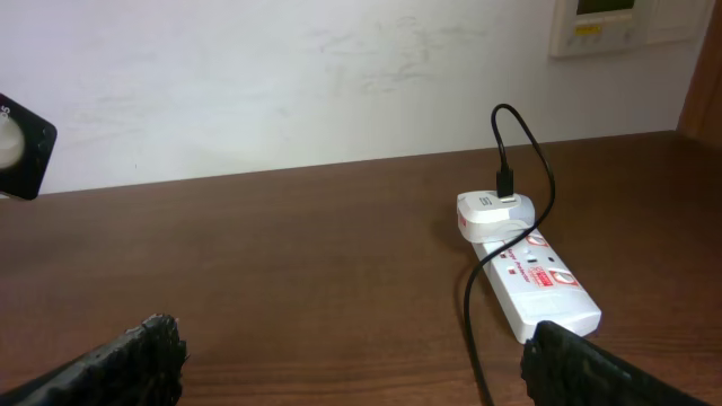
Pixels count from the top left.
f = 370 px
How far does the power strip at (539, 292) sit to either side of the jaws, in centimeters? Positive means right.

+14.4

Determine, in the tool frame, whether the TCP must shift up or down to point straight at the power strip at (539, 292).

down

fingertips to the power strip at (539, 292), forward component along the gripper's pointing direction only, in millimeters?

165

